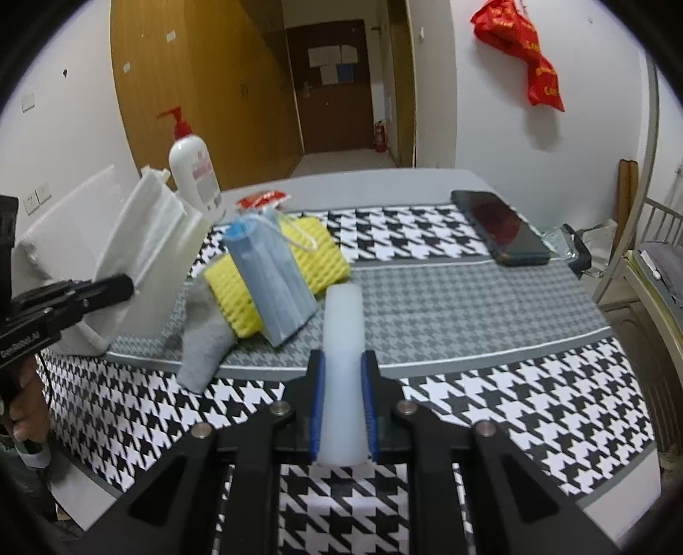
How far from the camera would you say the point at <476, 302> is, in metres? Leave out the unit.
0.200
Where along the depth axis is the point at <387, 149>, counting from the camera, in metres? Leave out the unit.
3.161
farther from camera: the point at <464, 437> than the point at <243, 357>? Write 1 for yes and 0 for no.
0
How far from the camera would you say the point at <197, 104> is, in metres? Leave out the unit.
0.948
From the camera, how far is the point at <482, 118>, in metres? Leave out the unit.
0.899
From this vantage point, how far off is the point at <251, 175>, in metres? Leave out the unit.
1.736
